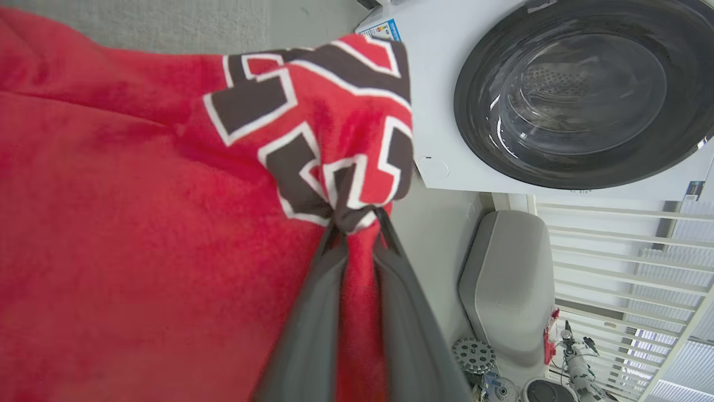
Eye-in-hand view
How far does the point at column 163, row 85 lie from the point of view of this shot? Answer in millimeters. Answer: about 107 mm
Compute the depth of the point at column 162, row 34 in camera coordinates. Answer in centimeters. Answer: about 12.6 cm
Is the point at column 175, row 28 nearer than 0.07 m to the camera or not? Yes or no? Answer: no
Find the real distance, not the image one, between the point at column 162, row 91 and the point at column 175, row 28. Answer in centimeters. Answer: about 4.8 cm
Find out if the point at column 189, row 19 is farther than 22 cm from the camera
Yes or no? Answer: no
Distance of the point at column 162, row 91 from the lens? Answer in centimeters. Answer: about 10.7 cm
